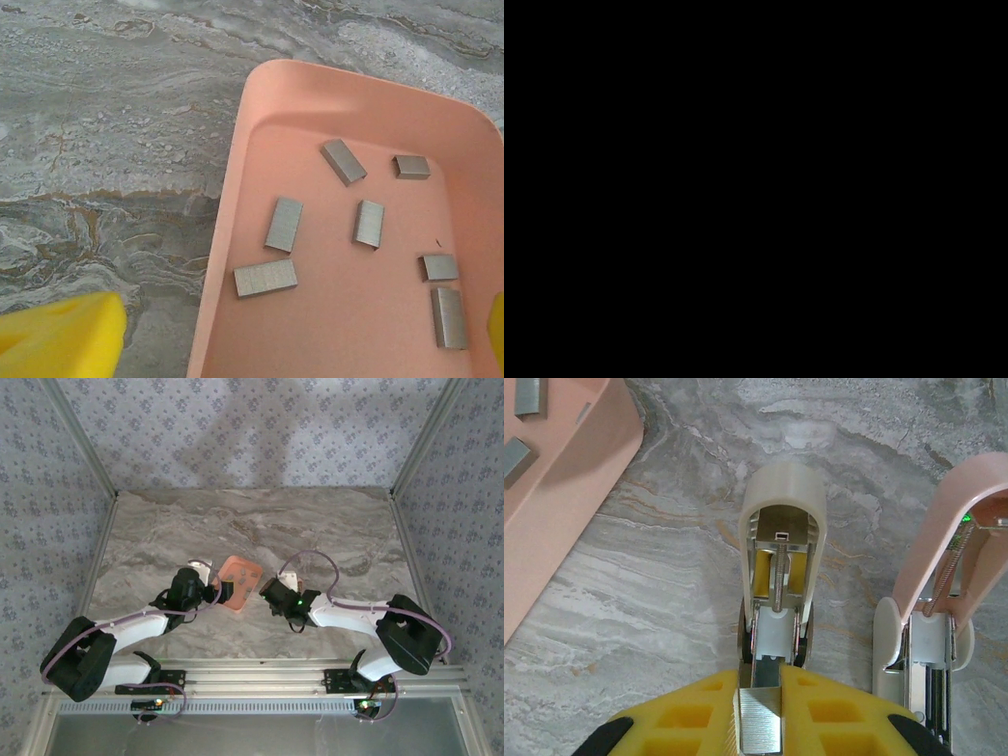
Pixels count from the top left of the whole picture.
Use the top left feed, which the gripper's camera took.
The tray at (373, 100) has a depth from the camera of 19.6cm.
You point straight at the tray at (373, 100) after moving 3.5cm to the right and 2.1cm up.
